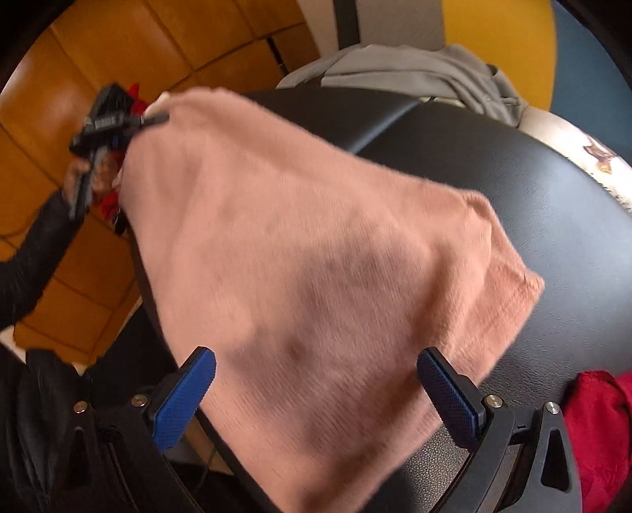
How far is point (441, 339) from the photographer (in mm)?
121

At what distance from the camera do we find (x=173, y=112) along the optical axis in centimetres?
22.9

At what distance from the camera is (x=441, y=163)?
0.232 m

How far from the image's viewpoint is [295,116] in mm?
389

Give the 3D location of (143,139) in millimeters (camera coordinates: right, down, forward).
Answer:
(-229, -183, 225)

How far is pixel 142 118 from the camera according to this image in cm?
21.4

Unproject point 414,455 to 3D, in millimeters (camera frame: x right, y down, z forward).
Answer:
(69, 126, 126)

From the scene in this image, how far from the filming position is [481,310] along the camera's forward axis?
0.439ft

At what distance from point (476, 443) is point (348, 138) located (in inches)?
13.96

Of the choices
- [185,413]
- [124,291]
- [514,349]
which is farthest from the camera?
[124,291]

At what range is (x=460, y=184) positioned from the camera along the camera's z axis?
0.212 metres

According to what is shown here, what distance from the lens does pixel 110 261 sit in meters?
0.969

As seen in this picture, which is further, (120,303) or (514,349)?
(120,303)

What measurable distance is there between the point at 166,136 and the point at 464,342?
368mm

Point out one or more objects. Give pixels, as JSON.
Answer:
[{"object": "black leather table", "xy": [553, 221]}, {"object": "grey garment", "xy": [415, 71]}, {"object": "pink knit sweater", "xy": [316, 245]}]

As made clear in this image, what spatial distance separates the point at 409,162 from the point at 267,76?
116.4 cm

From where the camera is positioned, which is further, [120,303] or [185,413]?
[120,303]

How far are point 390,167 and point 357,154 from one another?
5.3cm
